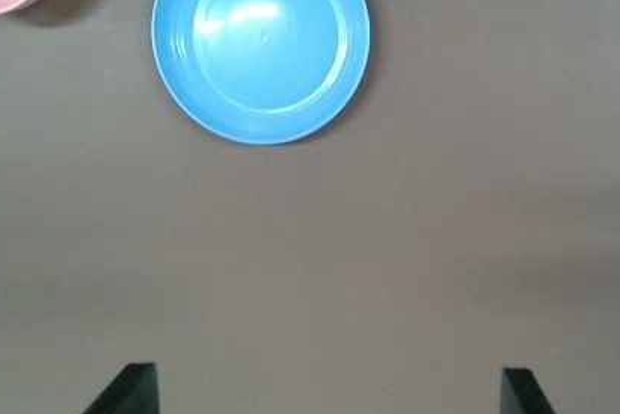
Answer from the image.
> Ignoring left-right and up-down, how far ahead of the fingers along the gripper's axis is the blue plate seen at (260, 15)?
(A) 40.1 centimeters
(B) 69.1 centimeters
(C) 23.3 centimeters
(A)
> how much do we translate the arm in the plane normal to the approach direction to target the blue plate seen at (260, 15)
(A) right: 9.1 centimeters, then up: 15.7 centimeters
(B) left: 9.1 centimeters, then down: 15.7 centimeters
(C) right: 9.1 centimeters, then down: 15.7 centimeters
(D) left: 9.1 centimeters, then up: 15.7 centimeters
(D)
